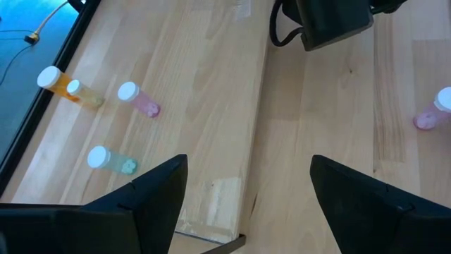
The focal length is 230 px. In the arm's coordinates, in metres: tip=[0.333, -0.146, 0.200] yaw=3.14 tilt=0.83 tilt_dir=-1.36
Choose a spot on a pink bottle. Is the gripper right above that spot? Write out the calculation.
Pink bottle: pixel (130, 94)
Spot straight below the gripper: (273, 214)
Error right in the picture ~ -0.160 m
Error up in the picture ~ 0.137 m
Picture right, in the arm's axes = (cos(yaw), sin(yaw)) = (cos(3.14), sin(3.14)) = (-1.000, 0.002)
Picture up, in the arm's axes = (-sin(yaw), cos(yaw)) = (-0.002, -1.000)
Move = error right * picture right + error up * picture up = -0.160 * (-1.000, 0.002) + 0.137 * (-0.002, -1.000) = (0.160, -0.137) m
Target = tip + move = (0.333, -0.146) + (0.160, -0.137) = (0.493, -0.283) m
Distance to move = sqrt(0.160**2 + (-0.137)**2) = 0.211 m
Lined up (within 0.02 m)? 0.211 >= 0.02, so no
